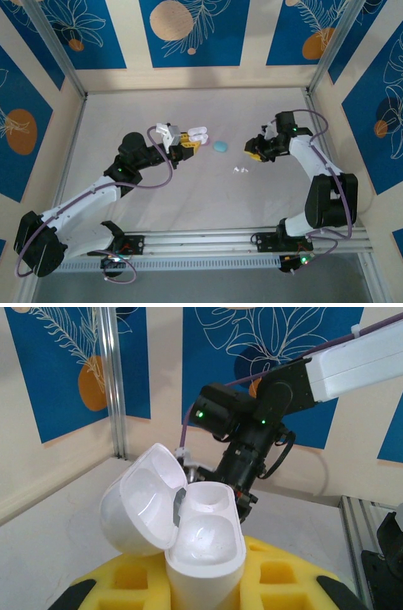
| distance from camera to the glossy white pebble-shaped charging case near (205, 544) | 7 cm |
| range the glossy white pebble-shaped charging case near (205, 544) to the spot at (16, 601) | 48 cm |
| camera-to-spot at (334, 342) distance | 31 cm |
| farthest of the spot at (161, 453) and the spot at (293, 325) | the spot at (293, 325) |
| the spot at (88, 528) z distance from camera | 54 cm |
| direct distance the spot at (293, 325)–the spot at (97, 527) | 64 cm |
